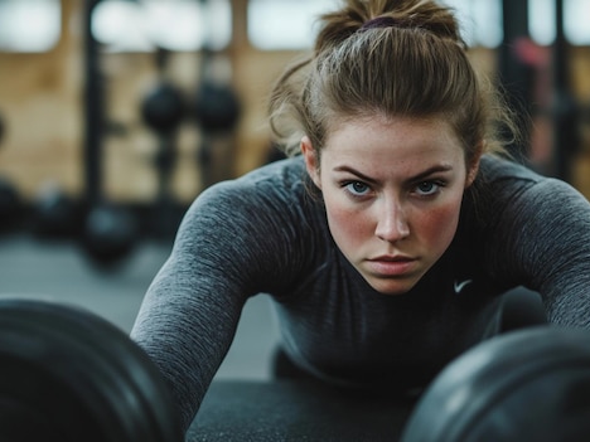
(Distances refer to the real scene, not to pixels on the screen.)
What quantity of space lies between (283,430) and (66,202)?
11.9ft

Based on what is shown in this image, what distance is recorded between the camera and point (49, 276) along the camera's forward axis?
3518mm

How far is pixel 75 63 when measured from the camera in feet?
19.7

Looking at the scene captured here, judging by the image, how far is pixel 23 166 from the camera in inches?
240

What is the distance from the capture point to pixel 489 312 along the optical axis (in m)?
1.07

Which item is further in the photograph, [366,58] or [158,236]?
[158,236]

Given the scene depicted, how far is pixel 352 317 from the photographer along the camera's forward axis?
977 millimetres

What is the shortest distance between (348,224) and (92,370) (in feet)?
1.00

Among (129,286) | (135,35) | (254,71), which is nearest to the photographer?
(129,286)

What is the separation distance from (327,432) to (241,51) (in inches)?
206

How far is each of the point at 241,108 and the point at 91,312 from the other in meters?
3.73

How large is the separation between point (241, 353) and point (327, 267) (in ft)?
4.05

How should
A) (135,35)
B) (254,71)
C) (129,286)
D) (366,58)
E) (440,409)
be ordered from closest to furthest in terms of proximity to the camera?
(440,409) → (366,58) → (129,286) → (135,35) → (254,71)

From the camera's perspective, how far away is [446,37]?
90cm

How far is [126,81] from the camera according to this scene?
230 inches

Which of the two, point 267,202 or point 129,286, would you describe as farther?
point 129,286

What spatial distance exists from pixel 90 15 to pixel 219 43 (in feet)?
7.28

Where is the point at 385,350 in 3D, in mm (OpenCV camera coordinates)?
(111, 160, 1026)

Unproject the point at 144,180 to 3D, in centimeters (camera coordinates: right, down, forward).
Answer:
(-108, -29, 596)

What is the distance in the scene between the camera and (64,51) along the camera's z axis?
6015 millimetres

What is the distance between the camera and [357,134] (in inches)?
30.3

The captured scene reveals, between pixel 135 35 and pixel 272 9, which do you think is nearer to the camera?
pixel 135 35

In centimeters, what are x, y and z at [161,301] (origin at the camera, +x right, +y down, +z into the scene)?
(-13, 8, 81)
